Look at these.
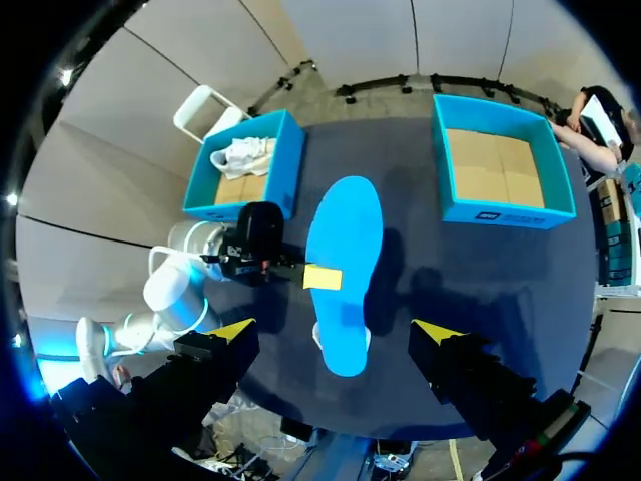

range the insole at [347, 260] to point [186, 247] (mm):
280
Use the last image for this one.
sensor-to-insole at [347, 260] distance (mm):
233
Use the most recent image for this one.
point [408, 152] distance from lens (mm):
526
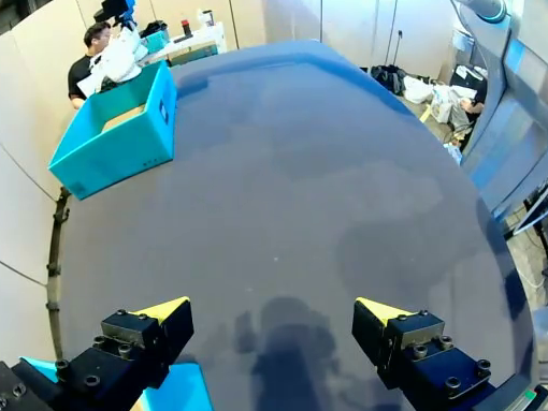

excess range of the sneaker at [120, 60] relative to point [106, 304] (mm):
45
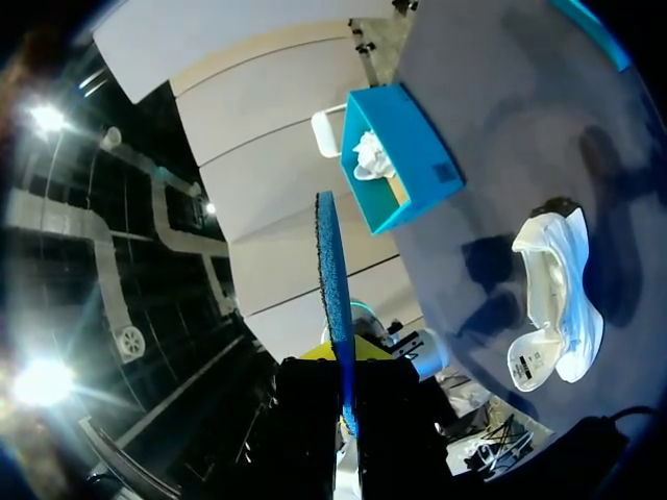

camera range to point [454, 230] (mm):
504
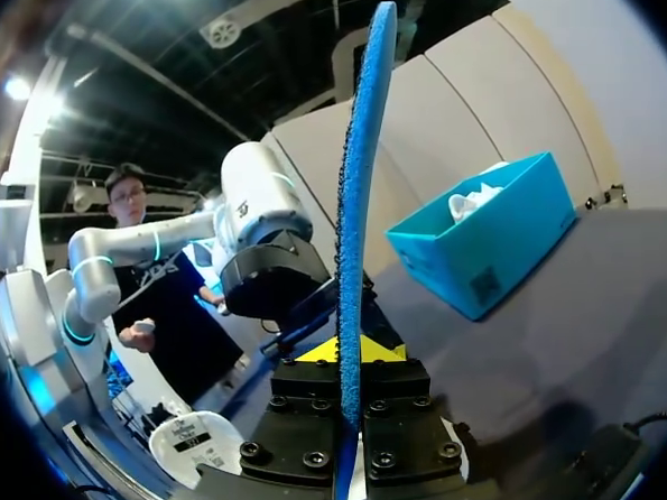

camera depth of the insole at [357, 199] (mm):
67
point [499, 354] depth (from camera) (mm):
203
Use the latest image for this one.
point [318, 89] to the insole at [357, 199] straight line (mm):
5921
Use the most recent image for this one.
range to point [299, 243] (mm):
244
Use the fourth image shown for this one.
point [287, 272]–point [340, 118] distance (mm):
1842
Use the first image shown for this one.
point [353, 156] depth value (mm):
573
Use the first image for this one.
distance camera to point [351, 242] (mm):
235
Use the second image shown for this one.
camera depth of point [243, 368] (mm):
248
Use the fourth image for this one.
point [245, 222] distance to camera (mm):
253
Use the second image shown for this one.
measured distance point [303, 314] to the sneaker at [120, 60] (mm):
617
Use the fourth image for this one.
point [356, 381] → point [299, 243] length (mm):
185
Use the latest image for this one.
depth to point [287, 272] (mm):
198
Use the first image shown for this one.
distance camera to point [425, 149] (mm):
512
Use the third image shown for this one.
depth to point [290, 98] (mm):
1546
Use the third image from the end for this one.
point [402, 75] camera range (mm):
1844
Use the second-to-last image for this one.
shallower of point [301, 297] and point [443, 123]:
point [443, 123]
